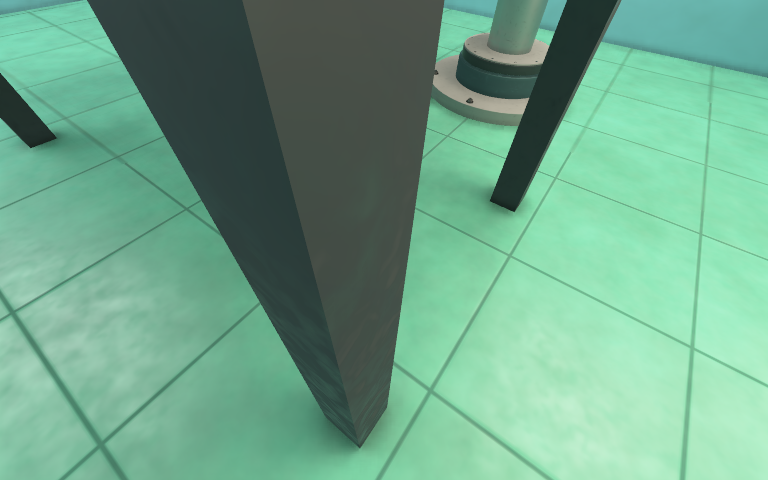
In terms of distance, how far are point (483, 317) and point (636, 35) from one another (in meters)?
1.912

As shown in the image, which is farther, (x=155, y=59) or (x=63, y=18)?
(x=63, y=18)

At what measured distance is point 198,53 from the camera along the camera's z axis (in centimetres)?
6.6

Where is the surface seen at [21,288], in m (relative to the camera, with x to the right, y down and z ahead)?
(-0.738, 0.099, 0.629)

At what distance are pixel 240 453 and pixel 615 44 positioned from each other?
2337 millimetres

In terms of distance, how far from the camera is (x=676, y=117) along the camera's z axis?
116.2 cm

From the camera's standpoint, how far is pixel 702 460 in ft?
1.541

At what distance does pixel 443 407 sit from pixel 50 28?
254.4 cm

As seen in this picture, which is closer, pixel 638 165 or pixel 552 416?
pixel 552 416

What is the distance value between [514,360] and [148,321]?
0.690 meters

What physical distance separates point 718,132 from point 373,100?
5.242 feet

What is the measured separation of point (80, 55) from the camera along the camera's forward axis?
1.395m

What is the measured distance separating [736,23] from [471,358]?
6.654 ft

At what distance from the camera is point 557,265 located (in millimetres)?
701

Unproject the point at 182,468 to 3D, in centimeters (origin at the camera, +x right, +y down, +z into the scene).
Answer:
(-29.2, 33.1, 44.8)

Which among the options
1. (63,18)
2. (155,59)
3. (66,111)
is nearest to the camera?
(155,59)

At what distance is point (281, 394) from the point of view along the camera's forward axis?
1.687 ft

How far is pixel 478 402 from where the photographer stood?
0.514m

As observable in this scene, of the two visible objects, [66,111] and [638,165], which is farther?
[66,111]

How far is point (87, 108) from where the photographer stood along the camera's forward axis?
3.596 feet

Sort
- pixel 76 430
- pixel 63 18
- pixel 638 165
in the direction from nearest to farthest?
pixel 76 430 → pixel 638 165 → pixel 63 18

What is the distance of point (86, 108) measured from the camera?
1096 mm

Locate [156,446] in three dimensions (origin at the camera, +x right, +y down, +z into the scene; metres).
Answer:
(-0.341, 0.310, 0.464)
